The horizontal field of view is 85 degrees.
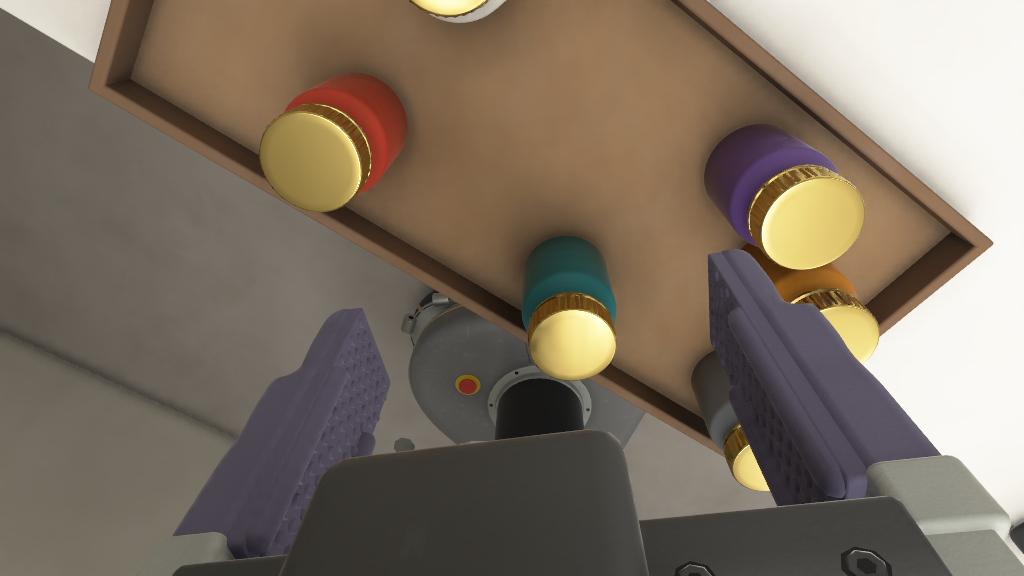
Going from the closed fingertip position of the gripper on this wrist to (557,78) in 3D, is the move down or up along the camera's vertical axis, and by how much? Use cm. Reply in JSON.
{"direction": "up", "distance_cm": 12.9}

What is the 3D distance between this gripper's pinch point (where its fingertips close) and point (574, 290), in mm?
153

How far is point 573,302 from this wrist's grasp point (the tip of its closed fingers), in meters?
0.139

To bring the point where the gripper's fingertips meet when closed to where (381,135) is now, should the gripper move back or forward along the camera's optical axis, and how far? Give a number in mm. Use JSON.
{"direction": "forward", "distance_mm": 120}

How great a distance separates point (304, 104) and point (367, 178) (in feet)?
0.141

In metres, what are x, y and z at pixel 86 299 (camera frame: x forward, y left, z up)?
(1.296, 0.991, -0.027)

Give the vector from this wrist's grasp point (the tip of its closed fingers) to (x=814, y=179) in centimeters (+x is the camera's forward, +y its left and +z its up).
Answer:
(9.2, -12.9, 5.9)

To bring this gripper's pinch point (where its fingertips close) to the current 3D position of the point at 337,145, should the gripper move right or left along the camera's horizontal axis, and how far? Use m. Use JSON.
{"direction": "left", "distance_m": 0.085}

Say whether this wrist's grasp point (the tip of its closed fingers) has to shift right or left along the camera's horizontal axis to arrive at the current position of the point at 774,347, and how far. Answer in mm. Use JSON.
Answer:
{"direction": "right", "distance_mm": 44}

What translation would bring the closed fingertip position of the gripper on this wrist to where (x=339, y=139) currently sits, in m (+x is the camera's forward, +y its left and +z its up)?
(0.091, 0.084, 0.076)

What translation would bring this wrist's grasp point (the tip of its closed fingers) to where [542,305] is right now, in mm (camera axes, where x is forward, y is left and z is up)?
(146, -10, 0)

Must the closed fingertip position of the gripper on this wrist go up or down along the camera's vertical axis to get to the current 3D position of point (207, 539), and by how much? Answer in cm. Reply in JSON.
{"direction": "down", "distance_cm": 3.1}

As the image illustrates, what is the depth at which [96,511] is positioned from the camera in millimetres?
1182

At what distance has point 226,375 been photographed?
139.1cm

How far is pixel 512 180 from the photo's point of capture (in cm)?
34.6

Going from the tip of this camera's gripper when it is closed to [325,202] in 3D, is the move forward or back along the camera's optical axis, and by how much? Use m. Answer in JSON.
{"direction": "forward", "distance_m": 0.106}

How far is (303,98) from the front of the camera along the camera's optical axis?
0.269 meters

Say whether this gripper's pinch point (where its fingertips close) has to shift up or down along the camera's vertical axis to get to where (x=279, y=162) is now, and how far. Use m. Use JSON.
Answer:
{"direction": "up", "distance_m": 0.067}

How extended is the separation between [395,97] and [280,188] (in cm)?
9.2

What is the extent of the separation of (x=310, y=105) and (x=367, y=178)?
41 millimetres
